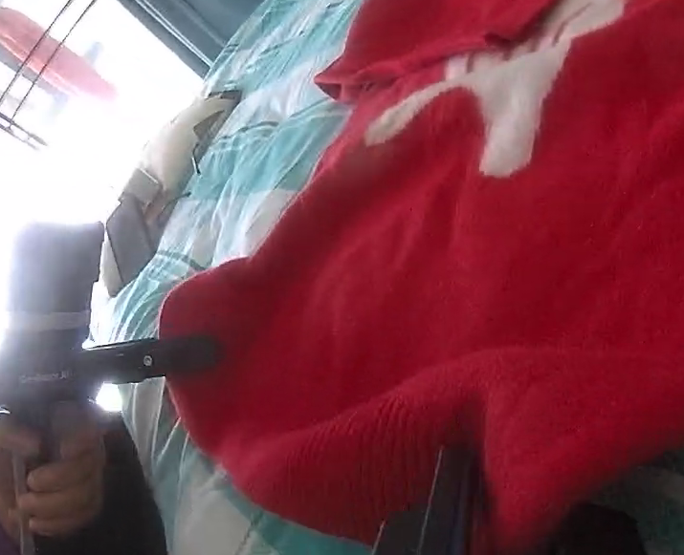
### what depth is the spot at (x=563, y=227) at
15.5 centimetres

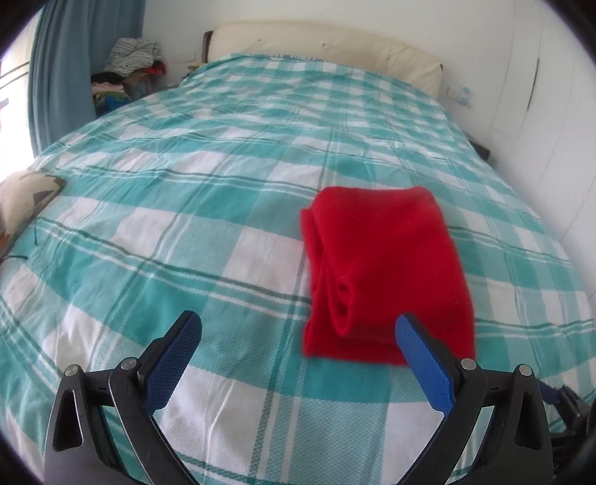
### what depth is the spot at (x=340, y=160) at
42.7 centimetres

